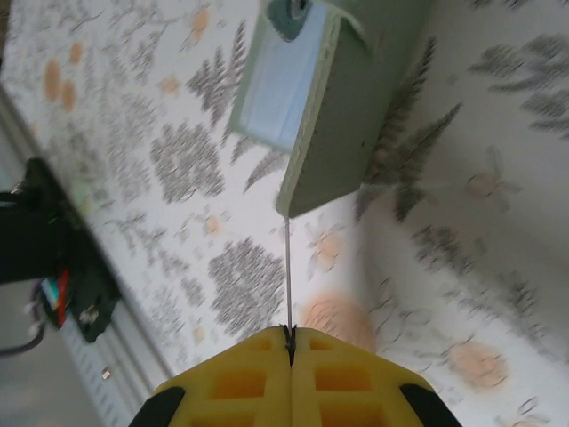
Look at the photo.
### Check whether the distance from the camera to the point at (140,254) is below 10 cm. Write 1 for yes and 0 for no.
0

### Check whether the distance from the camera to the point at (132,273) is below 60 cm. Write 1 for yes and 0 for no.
1

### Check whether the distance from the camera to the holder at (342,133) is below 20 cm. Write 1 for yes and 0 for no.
1

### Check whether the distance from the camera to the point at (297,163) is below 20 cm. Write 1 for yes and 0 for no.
1

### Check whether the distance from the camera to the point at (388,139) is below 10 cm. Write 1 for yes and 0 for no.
0

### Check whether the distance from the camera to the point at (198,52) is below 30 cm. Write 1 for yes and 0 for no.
1

